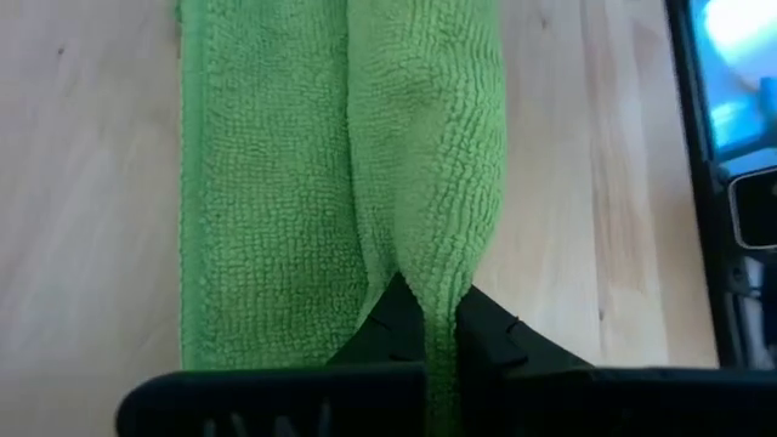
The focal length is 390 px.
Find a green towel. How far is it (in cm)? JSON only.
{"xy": [427, 285], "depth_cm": 8.8}
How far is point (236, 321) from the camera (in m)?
0.097
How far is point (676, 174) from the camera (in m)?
0.228
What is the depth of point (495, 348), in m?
0.063
